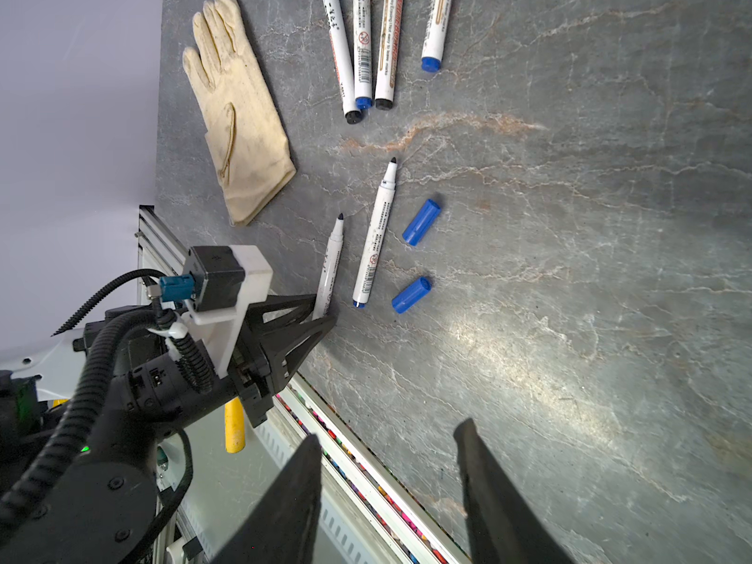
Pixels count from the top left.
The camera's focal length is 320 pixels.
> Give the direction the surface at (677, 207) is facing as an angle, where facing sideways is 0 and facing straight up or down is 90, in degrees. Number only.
90
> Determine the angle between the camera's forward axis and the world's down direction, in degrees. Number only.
40
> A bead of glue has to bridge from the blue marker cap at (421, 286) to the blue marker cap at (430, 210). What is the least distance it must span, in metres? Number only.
0.025
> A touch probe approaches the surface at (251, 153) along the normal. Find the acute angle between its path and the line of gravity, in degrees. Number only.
1
